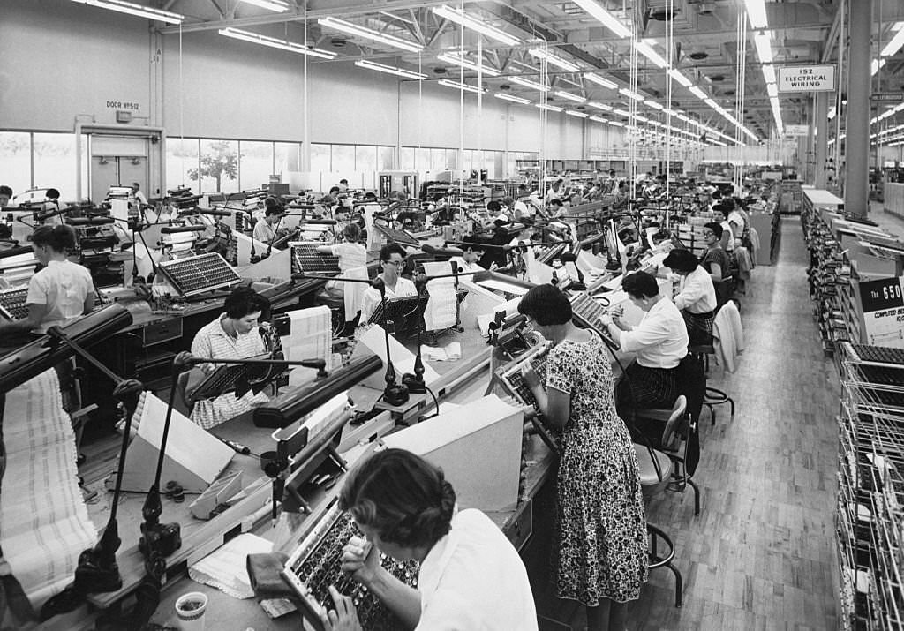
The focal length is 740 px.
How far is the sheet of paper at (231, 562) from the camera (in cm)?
210.9
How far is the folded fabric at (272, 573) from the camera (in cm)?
185.3
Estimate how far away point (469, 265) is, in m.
6.164
